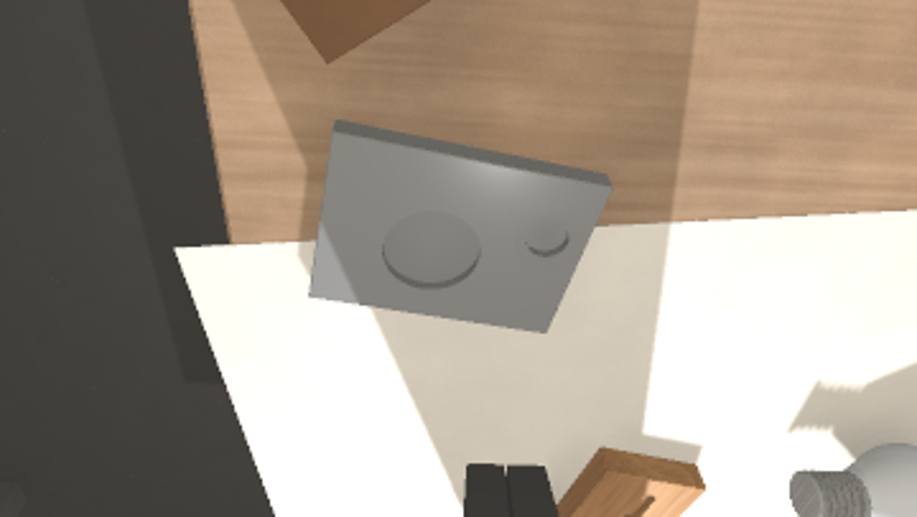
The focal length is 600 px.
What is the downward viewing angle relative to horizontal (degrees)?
52
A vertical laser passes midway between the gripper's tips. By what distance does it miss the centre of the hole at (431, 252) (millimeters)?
38
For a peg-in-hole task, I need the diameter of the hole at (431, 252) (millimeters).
38
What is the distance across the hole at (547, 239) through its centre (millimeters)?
17
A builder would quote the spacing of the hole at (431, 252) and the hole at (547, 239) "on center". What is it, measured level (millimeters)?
45
